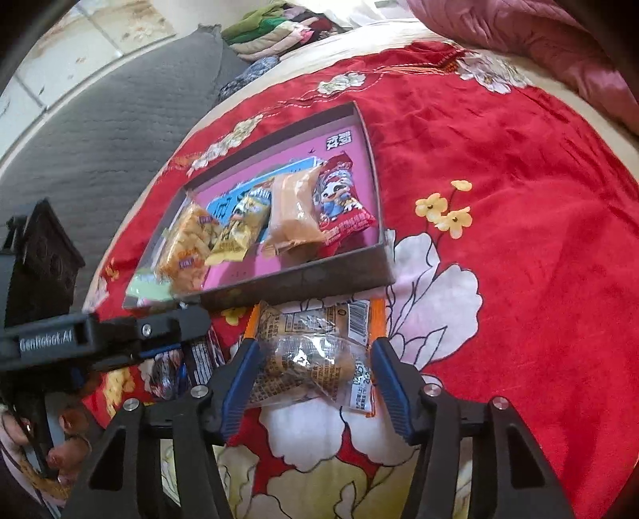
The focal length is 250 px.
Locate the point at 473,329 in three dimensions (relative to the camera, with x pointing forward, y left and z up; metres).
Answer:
(0.097, -0.074, -0.023)

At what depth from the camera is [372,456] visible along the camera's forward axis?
0.089 metres

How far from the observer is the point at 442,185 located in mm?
155

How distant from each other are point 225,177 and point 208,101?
104.0cm

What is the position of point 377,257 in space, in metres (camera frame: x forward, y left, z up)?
(0.122, -0.031, 0.011)

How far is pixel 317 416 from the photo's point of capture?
116 millimetres

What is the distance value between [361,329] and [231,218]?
0.441 feet

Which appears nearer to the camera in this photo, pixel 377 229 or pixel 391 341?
pixel 391 341

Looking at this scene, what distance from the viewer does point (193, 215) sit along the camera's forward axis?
20.9cm

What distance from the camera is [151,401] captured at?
176 mm

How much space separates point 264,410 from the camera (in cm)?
13.1

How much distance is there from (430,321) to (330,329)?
0.166ft

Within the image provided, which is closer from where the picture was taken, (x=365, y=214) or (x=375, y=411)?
(x=375, y=411)

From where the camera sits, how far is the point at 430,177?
6.38 inches

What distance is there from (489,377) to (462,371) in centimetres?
1.4

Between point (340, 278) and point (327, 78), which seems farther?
point (327, 78)

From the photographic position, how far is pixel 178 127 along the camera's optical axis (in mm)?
786

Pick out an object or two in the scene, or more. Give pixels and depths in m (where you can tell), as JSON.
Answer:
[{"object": "grey cushion", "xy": [100, 132]}, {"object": "clear-wrapped pastry", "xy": [315, 355]}, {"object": "red floral bedspread", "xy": [499, 199], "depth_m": 0.129}]
